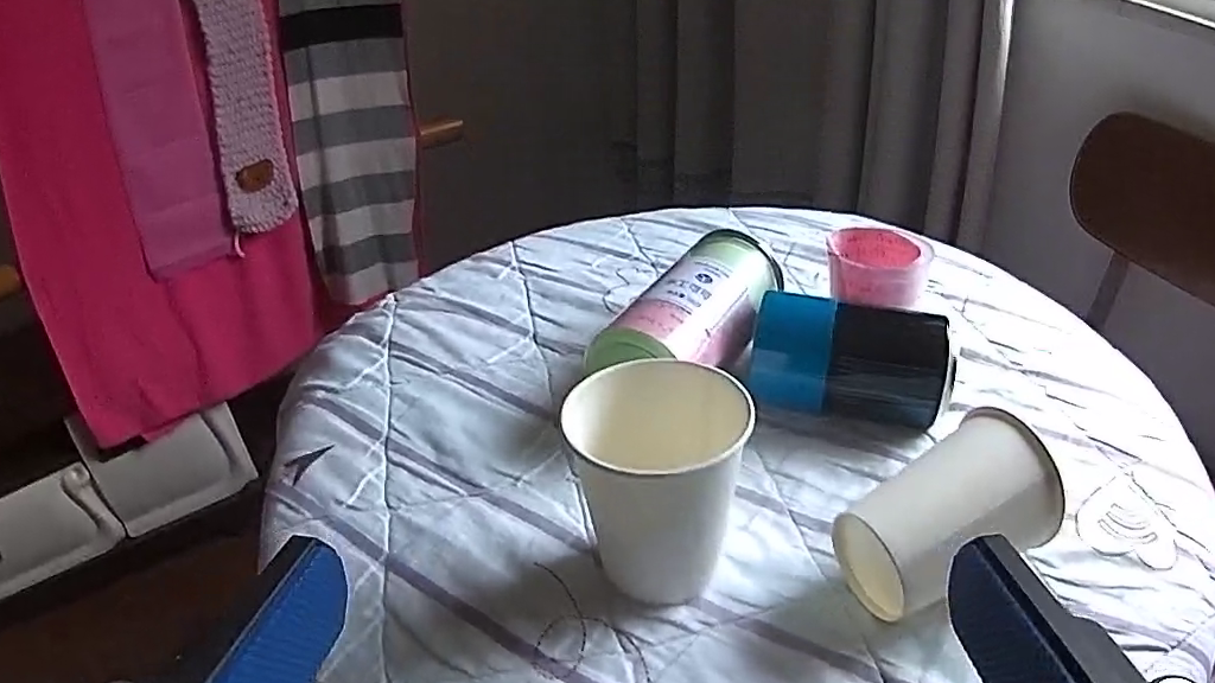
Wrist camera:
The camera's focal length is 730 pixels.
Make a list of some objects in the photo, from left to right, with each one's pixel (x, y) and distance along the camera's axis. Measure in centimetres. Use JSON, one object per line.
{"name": "white paper cup", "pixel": [656, 446], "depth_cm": 31.5}
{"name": "green and pink can", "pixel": [704, 310], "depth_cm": 39.8}
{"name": "blue and black can", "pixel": [812, 353], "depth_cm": 38.6}
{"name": "pink plastic cup", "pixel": [870, 266], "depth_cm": 46.4}
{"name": "white paper cup", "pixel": [895, 549], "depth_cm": 26.3}

